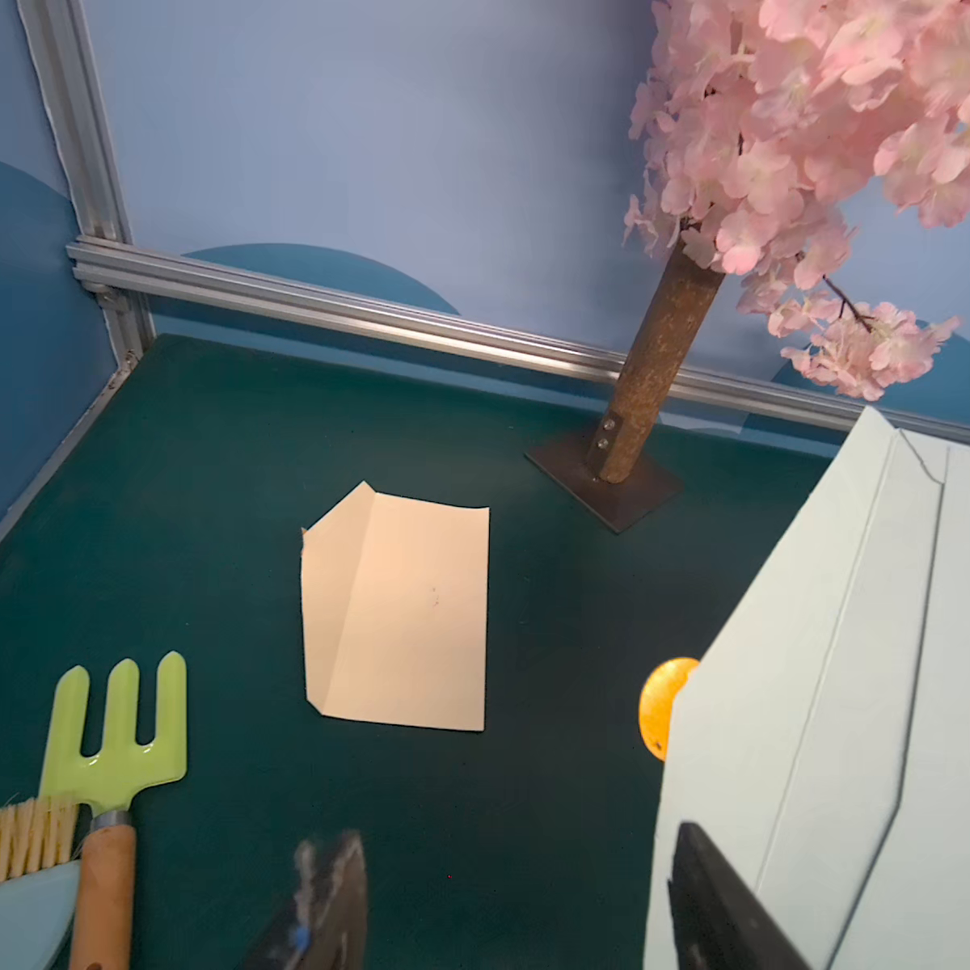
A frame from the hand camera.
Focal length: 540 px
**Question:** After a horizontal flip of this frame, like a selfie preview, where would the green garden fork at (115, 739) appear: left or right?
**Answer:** right

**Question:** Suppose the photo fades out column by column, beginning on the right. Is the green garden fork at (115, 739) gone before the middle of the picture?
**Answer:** no

